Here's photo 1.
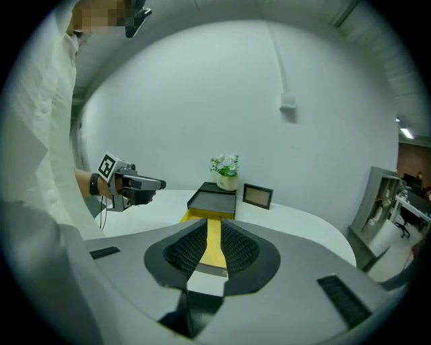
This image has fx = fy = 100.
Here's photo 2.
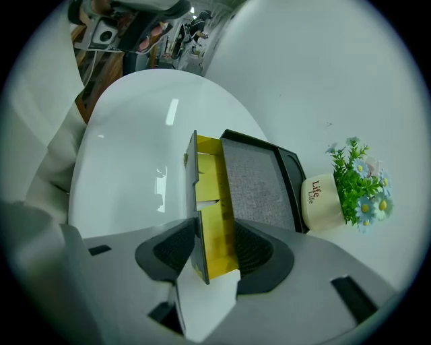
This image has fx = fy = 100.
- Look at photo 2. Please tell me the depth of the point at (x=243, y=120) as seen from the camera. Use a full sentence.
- Relative to the camera, the point at (x=243, y=120) sits at a depth of 366 mm.
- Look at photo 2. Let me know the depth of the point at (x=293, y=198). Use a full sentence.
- The camera's distance to the point at (x=293, y=198) comes out to 177 mm.
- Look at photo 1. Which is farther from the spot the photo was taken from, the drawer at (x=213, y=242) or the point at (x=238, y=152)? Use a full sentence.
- Comparing how far the drawer at (x=213, y=242) and the point at (x=238, y=152) are from the camera, the farther is the point at (x=238, y=152).
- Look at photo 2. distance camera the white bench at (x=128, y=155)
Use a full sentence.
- The white bench at (x=128, y=155) is at a depth of 151 mm.
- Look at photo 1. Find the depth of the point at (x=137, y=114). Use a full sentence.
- Relative to the camera, the point at (x=137, y=114) sits at a depth of 688 mm.
